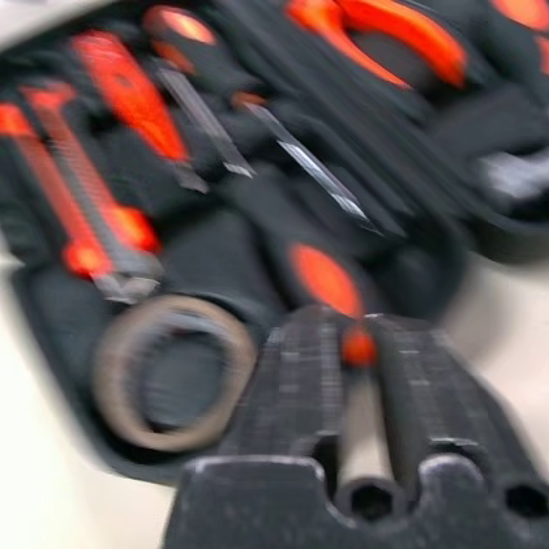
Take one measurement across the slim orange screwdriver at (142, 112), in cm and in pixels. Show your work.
Physical size ≈ 2.0 cm
Edge pixels: (127, 123), (161, 99)
Size in the image = √((161 − 127)² + (123 − 99)²) = 42 px
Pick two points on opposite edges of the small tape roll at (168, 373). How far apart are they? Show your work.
Physical size ≈ 5.2 cm
Edge pixels: (135, 444), (203, 300)
Size in the image = √((203 − 135)² + (444 − 300)²) = 159 px
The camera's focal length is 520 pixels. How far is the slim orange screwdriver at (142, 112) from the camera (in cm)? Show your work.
Depth = focal length × physical size / size in the image = 520 × 2.0 / 42 = 24.8 cm
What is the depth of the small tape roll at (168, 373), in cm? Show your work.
Depth = focal length × physical size / size in the image = 520 × 5.2 / 159 = 17.0 cm
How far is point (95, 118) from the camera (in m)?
0.244
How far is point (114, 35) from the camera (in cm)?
26.9
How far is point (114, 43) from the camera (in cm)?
26.5
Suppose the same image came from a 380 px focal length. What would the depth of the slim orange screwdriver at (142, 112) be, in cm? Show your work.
Depth = focal length × physical size / size in the image = 380 × 2.0 / 42 = 18.1 cm
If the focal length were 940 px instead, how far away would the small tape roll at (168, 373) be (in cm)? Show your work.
Depth = focal length × physical size / size in the image = 940 × 5.2 / 159 = 30.7 cm
